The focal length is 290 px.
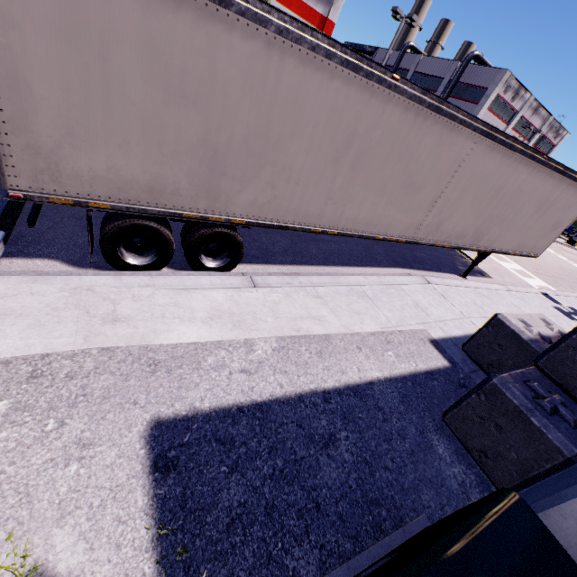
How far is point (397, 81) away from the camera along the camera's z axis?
455cm

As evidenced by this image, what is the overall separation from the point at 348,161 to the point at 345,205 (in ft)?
2.83

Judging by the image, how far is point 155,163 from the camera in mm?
3963

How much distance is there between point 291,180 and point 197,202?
5.28 ft

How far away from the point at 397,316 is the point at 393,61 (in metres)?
65.1

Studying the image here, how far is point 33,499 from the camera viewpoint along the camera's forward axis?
1946 mm

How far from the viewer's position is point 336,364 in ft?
13.3

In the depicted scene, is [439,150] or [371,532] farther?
[439,150]

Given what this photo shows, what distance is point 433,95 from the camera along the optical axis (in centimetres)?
496

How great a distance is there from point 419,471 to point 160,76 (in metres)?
5.43

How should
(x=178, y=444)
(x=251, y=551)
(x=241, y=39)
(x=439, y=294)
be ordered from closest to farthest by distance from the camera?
(x=251, y=551) → (x=178, y=444) → (x=241, y=39) → (x=439, y=294)

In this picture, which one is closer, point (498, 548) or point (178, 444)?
point (498, 548)

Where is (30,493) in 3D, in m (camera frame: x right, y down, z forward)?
(-1.76, 1.40, 1.96)

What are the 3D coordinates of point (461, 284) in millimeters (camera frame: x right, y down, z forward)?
(5180, -122, 8656)

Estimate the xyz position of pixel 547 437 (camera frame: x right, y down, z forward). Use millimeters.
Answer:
(2594, 1493, 2887)

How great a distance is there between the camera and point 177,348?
3281 mm

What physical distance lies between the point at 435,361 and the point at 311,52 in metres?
5.16

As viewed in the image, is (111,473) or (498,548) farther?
(111,473)

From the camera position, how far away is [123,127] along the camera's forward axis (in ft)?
11.7

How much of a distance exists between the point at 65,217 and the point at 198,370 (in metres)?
4.65

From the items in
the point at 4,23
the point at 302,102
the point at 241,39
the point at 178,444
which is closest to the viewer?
the point at 178,444

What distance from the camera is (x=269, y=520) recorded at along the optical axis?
2324 millimetres

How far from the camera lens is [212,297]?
4309 millimetres
